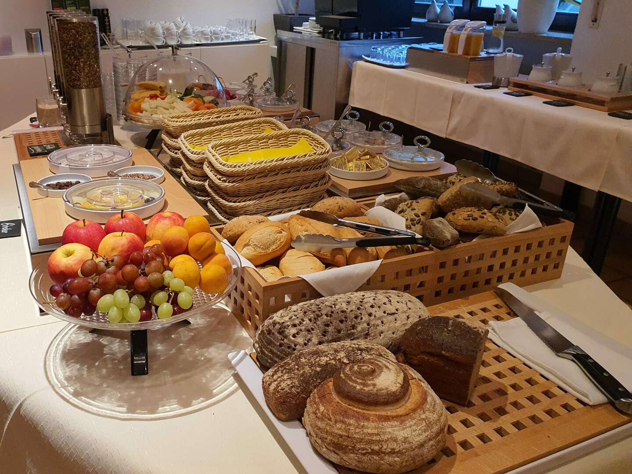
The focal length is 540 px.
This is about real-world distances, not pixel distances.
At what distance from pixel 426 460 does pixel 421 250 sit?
436mm

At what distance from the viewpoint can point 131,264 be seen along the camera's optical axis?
764 mm

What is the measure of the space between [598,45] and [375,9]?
5.16ft

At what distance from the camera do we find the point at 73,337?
88cm

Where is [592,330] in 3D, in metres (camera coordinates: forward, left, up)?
(0.92, -0.47, -0.16)

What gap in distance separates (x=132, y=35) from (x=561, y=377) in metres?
4.15

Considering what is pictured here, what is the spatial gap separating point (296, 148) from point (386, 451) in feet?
2.82

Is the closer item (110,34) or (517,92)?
(517,92)

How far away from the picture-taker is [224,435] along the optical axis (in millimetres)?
706

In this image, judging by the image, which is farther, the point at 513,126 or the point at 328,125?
the point at 513,126

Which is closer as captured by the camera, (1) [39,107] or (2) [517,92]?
(1) [39,107]

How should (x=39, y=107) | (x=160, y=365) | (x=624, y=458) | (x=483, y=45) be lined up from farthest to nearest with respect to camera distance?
(x=483, y=45) → (x=39, y=107) → (x=160, y=365) → (x=624, y=458)

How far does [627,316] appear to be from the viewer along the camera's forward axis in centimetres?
102

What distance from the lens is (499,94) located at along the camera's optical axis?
288 centimetres

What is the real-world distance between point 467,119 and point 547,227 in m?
2.06

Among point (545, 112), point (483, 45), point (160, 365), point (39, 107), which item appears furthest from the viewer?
point (483, 45)

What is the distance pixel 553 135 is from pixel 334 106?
1960mm

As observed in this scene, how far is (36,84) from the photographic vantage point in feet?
12.1

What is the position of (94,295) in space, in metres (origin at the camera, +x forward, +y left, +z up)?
(0.74, 0.30, -0.08)

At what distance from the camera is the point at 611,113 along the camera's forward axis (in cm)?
248

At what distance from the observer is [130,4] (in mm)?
4367

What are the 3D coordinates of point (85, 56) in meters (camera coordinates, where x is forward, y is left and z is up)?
(1.62, 0.69, 0.54)

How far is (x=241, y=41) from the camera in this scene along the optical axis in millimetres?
4465
